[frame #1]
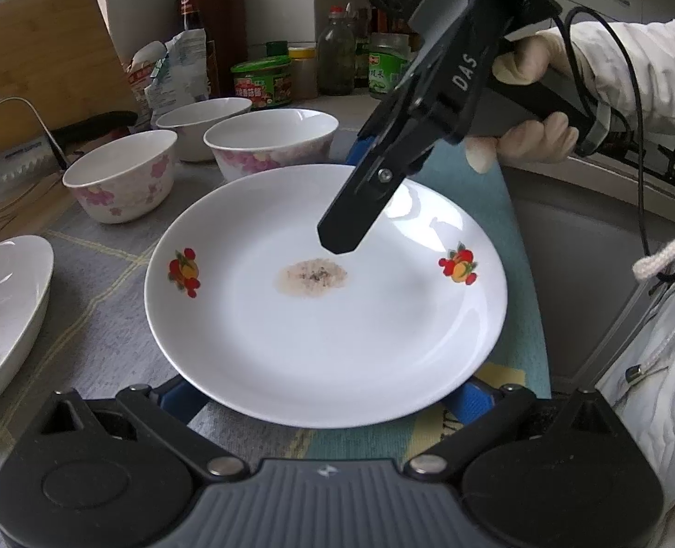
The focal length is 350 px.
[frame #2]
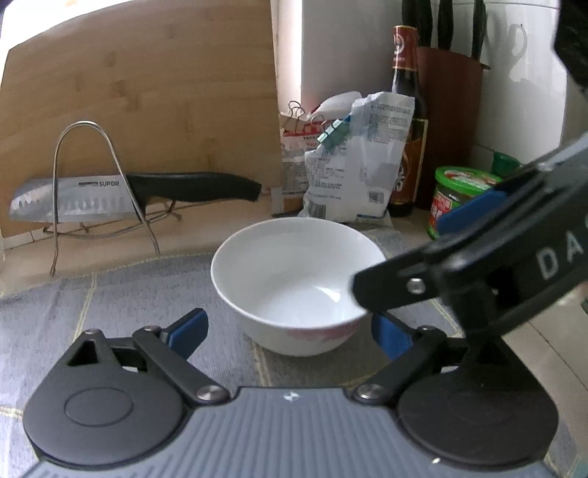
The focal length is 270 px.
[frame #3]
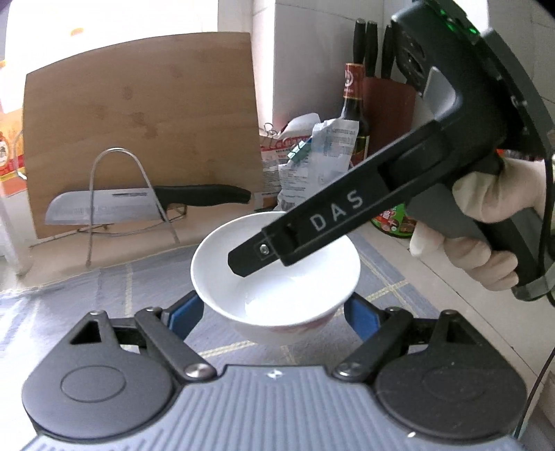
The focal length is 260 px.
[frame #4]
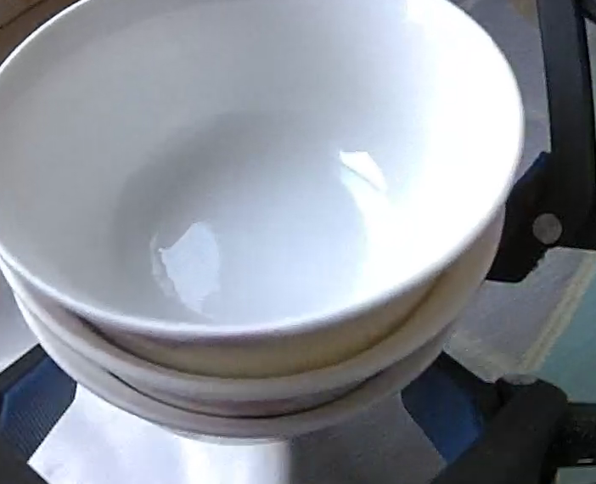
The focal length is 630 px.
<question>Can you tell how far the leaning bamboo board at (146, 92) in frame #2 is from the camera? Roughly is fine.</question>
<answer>about 21 cm</answer>
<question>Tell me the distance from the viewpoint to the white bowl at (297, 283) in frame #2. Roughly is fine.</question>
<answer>about 21 cm</answer>
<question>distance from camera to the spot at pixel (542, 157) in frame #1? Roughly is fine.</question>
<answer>about 18 cm</answer>
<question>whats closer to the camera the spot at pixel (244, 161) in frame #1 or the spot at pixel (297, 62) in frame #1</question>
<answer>the spot at pixel (244, 161) in frame #1</answer>
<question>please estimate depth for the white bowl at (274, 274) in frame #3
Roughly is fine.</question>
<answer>about 19 cm</answer>
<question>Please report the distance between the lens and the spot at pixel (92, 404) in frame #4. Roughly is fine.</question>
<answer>about 22 cm</answer>
